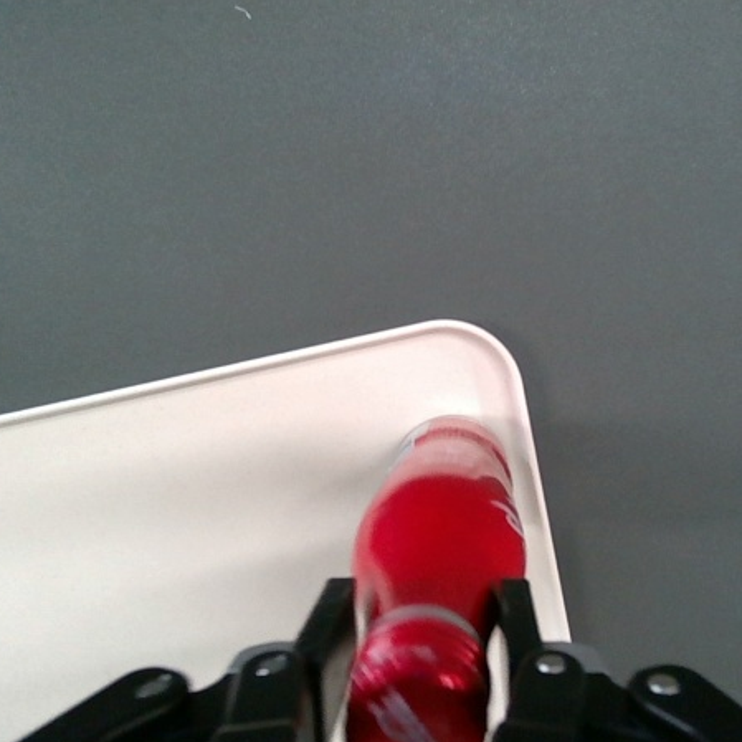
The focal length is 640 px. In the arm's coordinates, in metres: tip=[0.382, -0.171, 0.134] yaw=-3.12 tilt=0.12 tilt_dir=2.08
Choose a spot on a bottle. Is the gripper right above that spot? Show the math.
Bottle: pixel (435, 559)
Spot straight below the gripper: (418, 613)
Error right in the image ≈ 0.004 m
Error up in the image ≈ 0.019 m
Image right, in the arm's axes = (cos(yaw), sin(yaw)) = (cos(-3.12), sin(-3.12)) = (-1.000, -0.022)
Image up, in the arm's axes = (-sin(yaw), cos(yaw)) = (0.022, -1.000)
Move = error right × image right + error up × image up = 0.004 × (-1.000, -0.022) + 0.019 × (0.022, -1.000) = (-0.004, -0.019) m
Target = tip + move = (0.382, -0.171) + (-0.004, -0.019) = (0.378, -0.190) m
Distance to move = √((-0.004)² + (-0.019)²) = 0.019 m
Lined up (within 0.02 m)? 0.019 < 0.02, so yes
